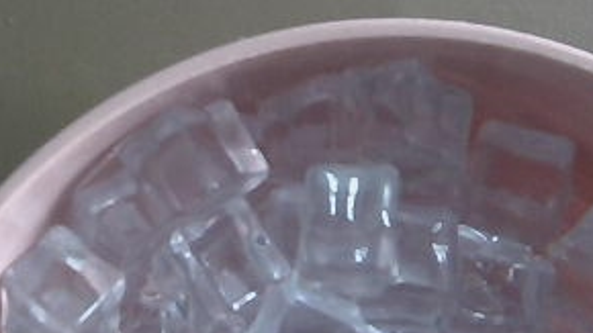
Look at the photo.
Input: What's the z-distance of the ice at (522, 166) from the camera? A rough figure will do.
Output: 22 centimetres
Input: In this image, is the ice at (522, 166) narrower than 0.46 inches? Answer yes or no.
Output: no
